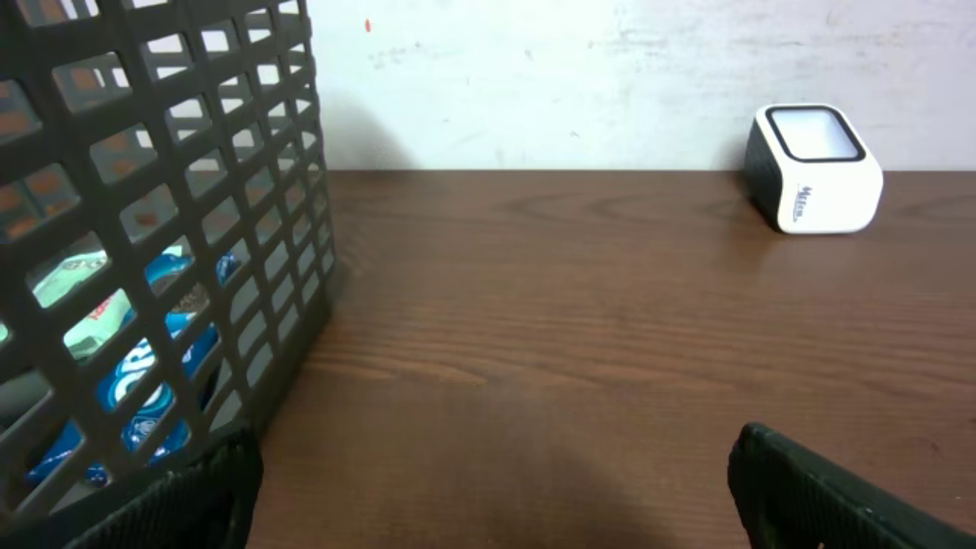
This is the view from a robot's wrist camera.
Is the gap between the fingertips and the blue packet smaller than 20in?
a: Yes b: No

a

